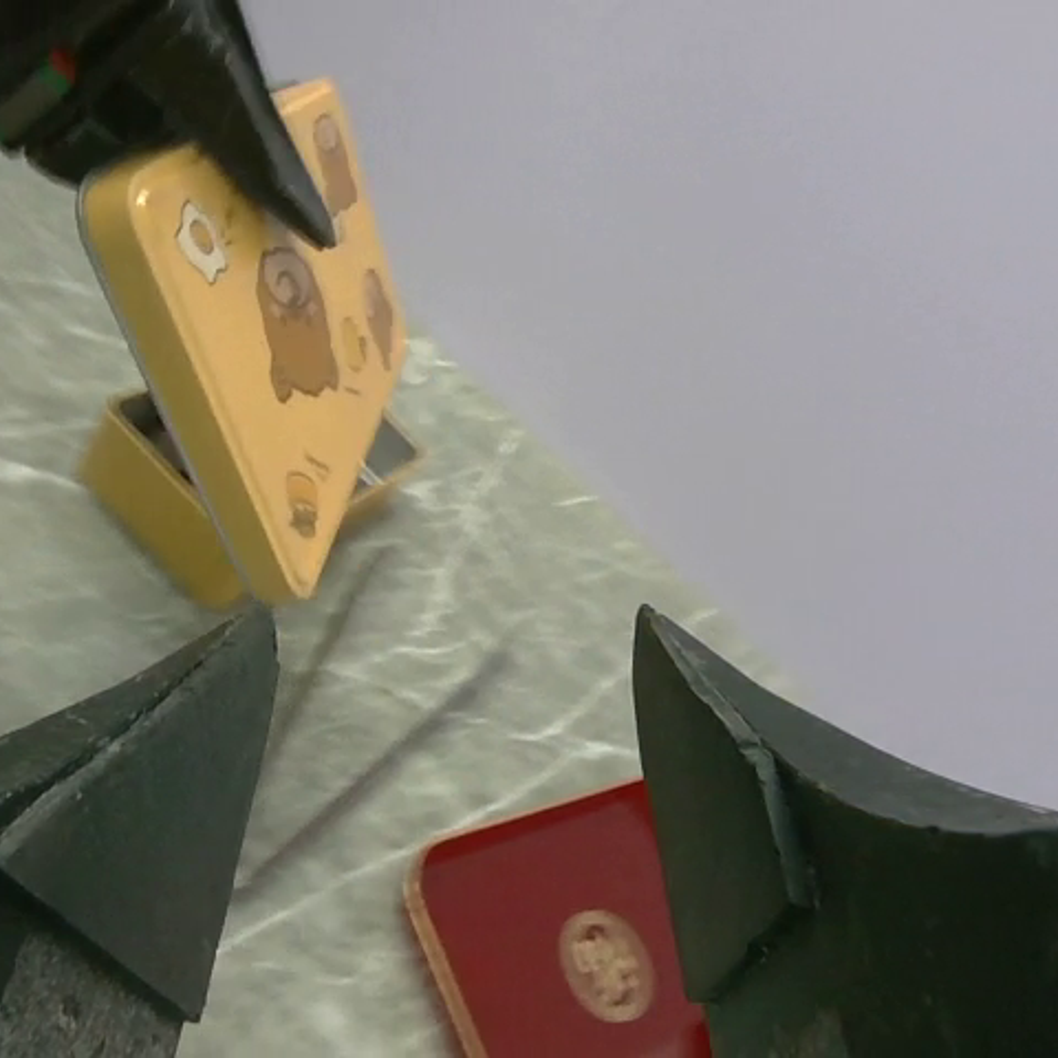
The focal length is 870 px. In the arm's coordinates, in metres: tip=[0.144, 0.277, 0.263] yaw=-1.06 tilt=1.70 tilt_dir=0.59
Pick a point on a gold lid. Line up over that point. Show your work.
Gold lid: pixel (265, 336)
Where the gripper would land: (58, 1057)
Offset right in the picture ~ -0.042 m, ignoring height (the point only appears right of the landing spot because of the viewpoint)
Offset up in the picture ~ 0.115 m
Picture right, in the arm's axes = (cos(yaw), sin(yaw)) = (cos(-1.06), sin(-1.06)) = (0.489, -0.872)
Picture up, in the arm's axes = (-sin(yaw), cos(yaw)) = (0.872, 0.489)
Move = offset right * picture right + offset up * picture up = -0.042 * (0.489, -0.872) + 0.115 * (0.872, 0.489) = (0.080, 0.093) m
New position = tip + move = (0.144, 0.277) + (0.080, 0.093) = (0.224, 0.370) m
Distance to move = sqrt(0.080**2 + 0.093**2) = 0.123 m
Lined up to begin with (within 0.02 m)? 0.123 >= 0.02, so no
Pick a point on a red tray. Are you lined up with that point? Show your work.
Red tray: pixel (538, 913)
Where the gripper would land: (58, 1057)
Offset right in the picture ~ 0.214 m
Offset up in the picture ~ 0.107 m
Picture right, in the arm's axes = (cos(yaw), sin(yaw)) = (cos(-1.06), sin(-1.06)) = (0.489, -0.872)
Picture up, in the arm's axes = (-sin(yaw), cos(yaw)) = (0.872, 0.489)
Move = offset right * picture right + offset up * picture up = 0.214 * (0.489, -0.872) + 0.107 * (0.872, 0.489) = (0.198, -0.134) m
New position = tip + move = (0.144, 0.277) + (0.198, -0.134) = (0.342, 0.143) m
Distance to move = sqrt(0.198**2 + (-0.134)**2) = 0.239 m
Lined up (within 0.02 m)? 0.239 >= 0.02, so no
